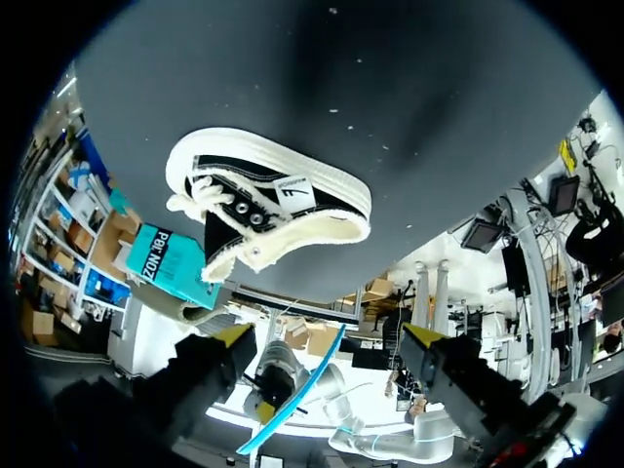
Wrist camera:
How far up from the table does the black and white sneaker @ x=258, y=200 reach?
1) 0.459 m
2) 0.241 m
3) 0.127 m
3

